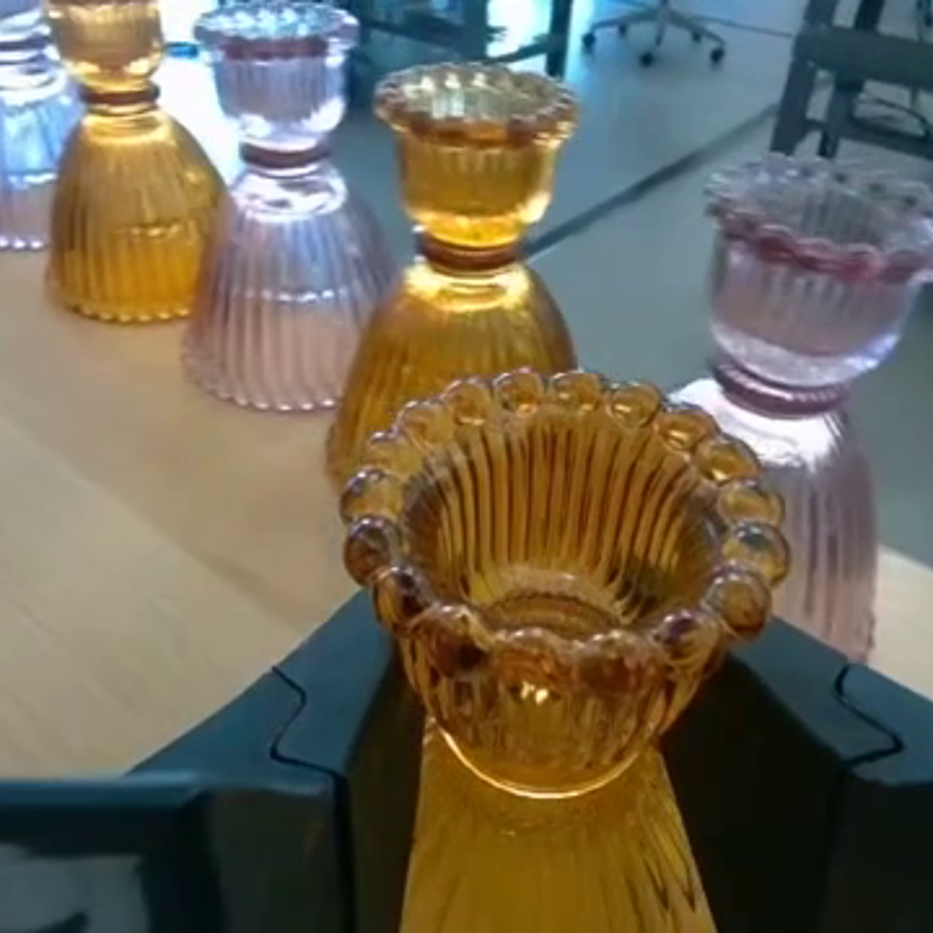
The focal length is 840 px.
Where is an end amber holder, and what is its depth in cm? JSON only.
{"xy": [568, 558], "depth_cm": 9.8}
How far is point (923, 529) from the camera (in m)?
1.623
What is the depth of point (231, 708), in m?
0.068
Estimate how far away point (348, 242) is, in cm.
22.5
